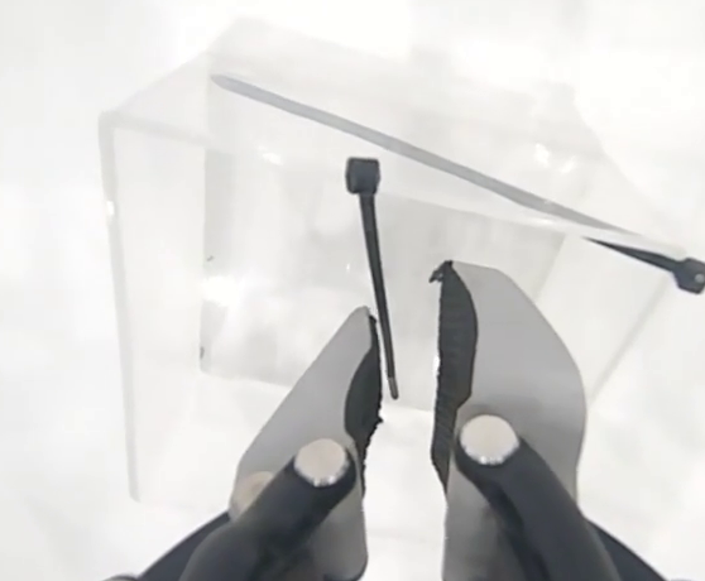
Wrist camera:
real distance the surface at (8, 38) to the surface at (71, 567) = 0.203 metres
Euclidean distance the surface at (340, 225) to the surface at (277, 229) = 0.015 metres
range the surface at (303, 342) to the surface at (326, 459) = 0.075 metres
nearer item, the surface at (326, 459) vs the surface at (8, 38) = The surface at (326, 459)
